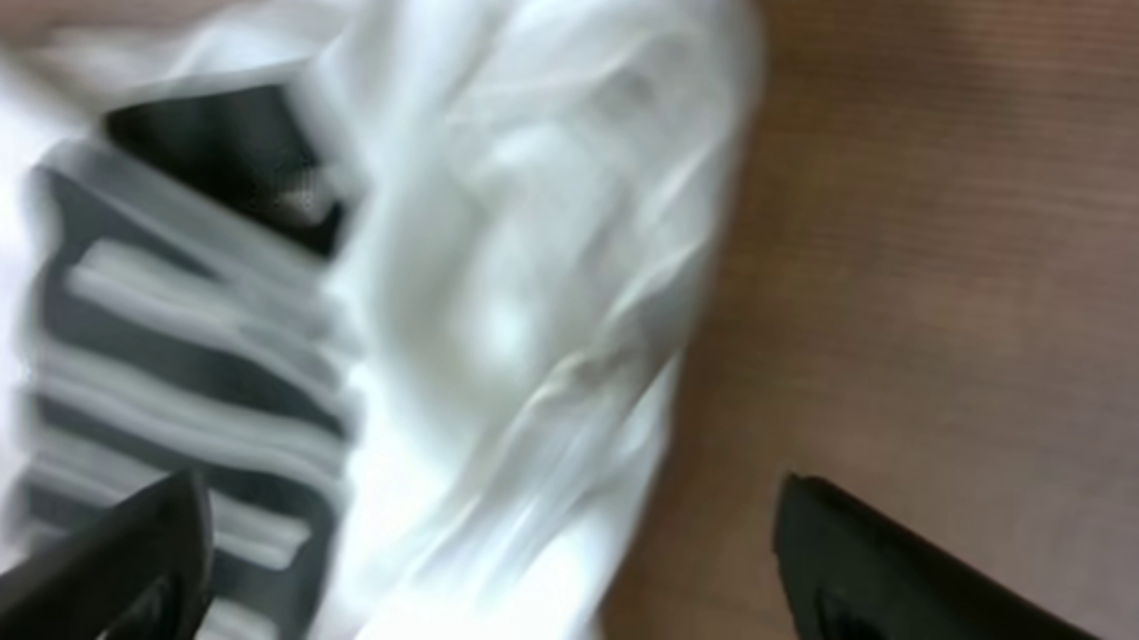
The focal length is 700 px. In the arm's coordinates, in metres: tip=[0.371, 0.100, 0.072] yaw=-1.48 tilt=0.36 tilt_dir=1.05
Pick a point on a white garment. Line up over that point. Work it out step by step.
White garment: at (517, 35)
Going straight down, the gripper lands at: (590, 356)
Error right in the image ~ -0.020 m
Error up in the image ~ 0.066 m
Image right, in the arm's axes = (cos(yaw), sin(yaw)) = (cos(-1.48), sin(-1.48)) = (0.091, -0.996)
Image up, in the arm's axes = (-sin(yaw), cos(yaw)) = (0.996, 0.091)
Move = error right * image right + error up * image up = -0.020 * (0.091, -0.996) + 0.066 * (0.996, 0.091) = (0.064, 0.026) m
New position = tip + move = (0.371, 0.100) + (0.064, 0.026) = (0.435, 0.126) m
Distance to move = sqrt(0.064**2 + 0.026**2) = 0.069 m
Lined up before moving (within 0.02 m)? 0.069 >= 0.02, so no
